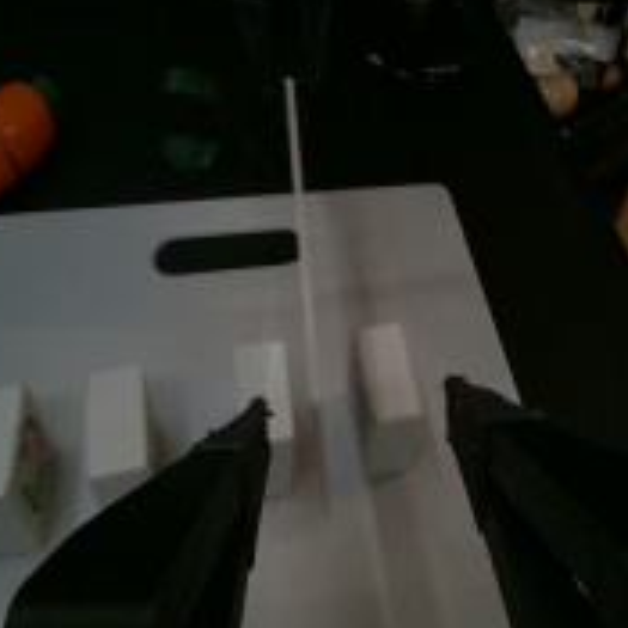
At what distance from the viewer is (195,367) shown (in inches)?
10.34

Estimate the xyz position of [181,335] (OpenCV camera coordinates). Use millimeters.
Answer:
(-63, 8, 271)

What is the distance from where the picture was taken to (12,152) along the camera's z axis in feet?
0.992

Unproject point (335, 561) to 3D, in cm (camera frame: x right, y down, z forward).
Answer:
(0.9, 7.3, 22.0)

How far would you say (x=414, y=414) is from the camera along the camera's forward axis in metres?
0.213

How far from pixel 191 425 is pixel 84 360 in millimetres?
57

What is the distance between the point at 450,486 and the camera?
23.7 centimetres

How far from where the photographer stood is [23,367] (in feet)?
0.844

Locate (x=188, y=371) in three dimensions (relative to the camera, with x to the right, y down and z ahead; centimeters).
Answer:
(-5.7, 2.0, 26.1)

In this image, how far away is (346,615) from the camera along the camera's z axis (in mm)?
210

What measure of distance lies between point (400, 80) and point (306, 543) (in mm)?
257

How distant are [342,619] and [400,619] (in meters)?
0.022

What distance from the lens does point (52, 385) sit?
25.4cm

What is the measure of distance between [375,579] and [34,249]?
208mm

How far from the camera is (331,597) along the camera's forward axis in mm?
213

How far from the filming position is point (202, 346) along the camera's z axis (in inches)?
10.59
